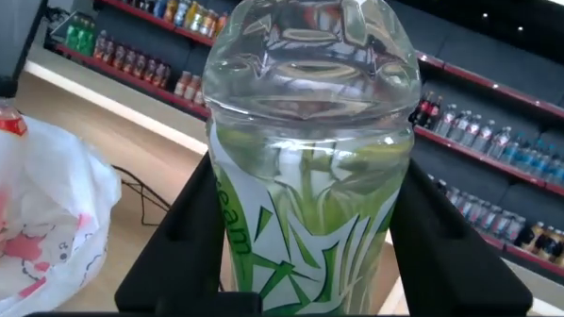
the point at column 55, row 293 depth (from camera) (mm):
285
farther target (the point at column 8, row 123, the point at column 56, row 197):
point at column 56, row 197
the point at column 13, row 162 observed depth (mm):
301
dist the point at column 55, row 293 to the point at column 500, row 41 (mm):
2261
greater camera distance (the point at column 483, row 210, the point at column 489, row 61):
point at column 489, row 61
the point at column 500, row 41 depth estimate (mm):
1782
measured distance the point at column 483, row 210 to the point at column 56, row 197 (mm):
1787
